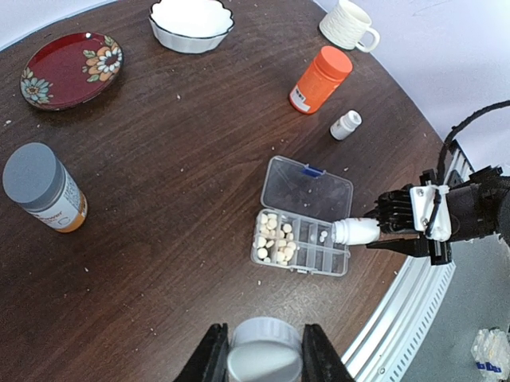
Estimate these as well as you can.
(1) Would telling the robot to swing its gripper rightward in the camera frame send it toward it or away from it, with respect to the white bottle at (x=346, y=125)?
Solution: toward it
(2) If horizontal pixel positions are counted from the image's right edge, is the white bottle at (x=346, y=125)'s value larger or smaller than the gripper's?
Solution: smaller
